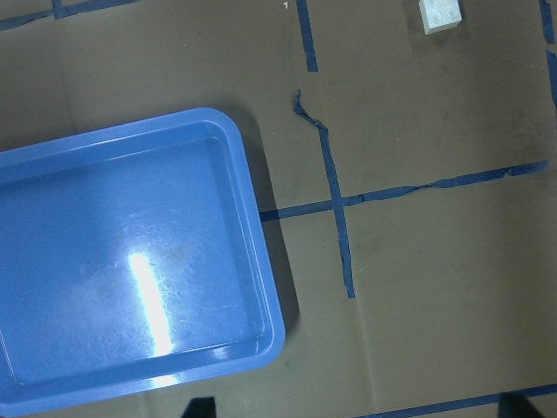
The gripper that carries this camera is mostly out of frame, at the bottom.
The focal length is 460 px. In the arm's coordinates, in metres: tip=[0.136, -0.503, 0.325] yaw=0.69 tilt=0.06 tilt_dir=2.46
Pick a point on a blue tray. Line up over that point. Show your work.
Blue tray: pixel (137, 283)
Spot straight below the gripper: (336, 277)
Offset right in the image ≈ -0.212 m
Offset up in the image ≈ 0.000 m
Image right, in the arm's axes = (cos(yaw), sin(yaw)) = (cos(0.69), sin(0.69)) = (0.771, 0.637)
Image up, in the arm's axes = (-sin(yaw), cos(yaw)) = (-0.637, 0.771)
Move = offset right * image right + offset up * image up = -0.212 * (0.771, 0.637) + 0.000 * (-0.637, 0.771) = (-0.163, -0.135) m
New position = tip + move = (0.136, -0.503) + (-0.163, -0.135) = (-0.027, -0.638) m
Distance to move = sqrt((-0.163)^2 + (-0.135)^2) = 0.212 m
Already lined up (within 0.02 m)? 0.212 >= 0.02, so no
